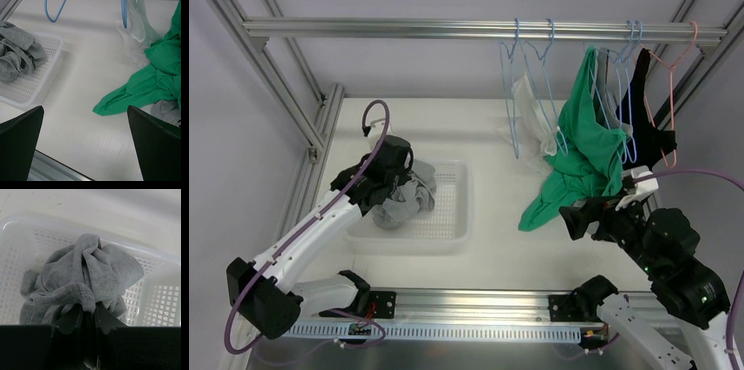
Check whether the green garment at pixel (x=146, y=90) sits less than 600 millimeters away from the jaw tips. Answer yes or no. -> Yes
